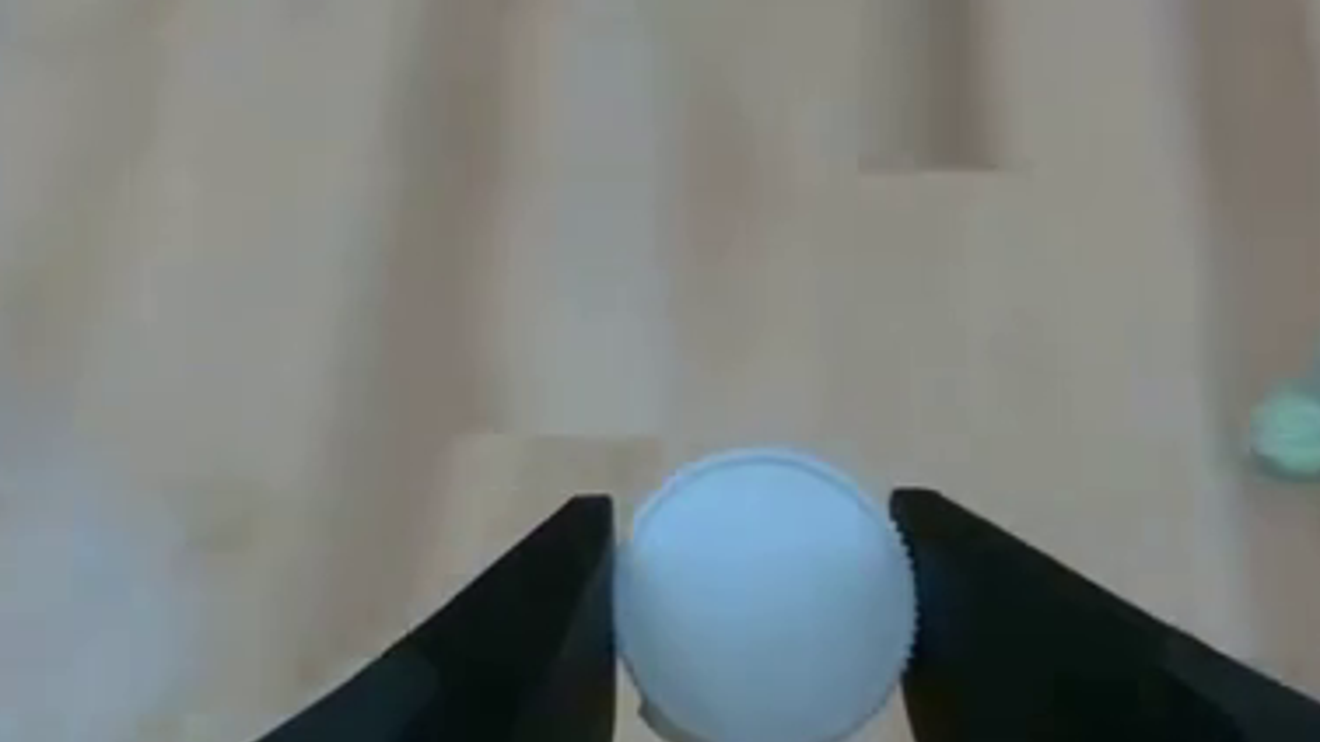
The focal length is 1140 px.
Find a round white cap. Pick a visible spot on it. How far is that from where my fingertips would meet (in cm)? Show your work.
Where the fingertips would meet: at (749, 546), depth ~ 11.0 cm
Round white cap: at (761, 586), depth ~ 9.5 cm
Forward = object depth - fingertip depth = 9.5 - 11.0 = -1.5 cm
Right of the fingertips ~ 0.0 cm
Down from the fingertips ~ 0.1 cm
Straight-line distance = sqrt(forward**2 + right**2 + down**2) = sqrt((-1.5)**2 + 0.0**2 + 0.1**2) = 1.5 cm
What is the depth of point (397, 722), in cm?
6.3
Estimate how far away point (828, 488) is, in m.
0.097
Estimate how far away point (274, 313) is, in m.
0.299
